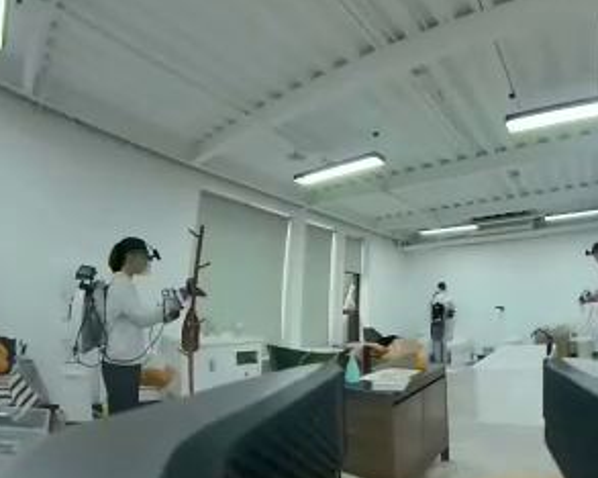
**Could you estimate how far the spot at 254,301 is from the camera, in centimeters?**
approximately 453.4 centimeters

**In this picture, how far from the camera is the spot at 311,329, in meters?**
approximately 5.180 meters

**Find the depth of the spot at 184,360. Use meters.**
approximately 3.200 meters

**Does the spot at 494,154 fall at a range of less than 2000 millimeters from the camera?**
no

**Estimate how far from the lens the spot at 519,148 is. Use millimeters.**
approximately 2606 millimeters

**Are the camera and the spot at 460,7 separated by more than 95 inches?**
no

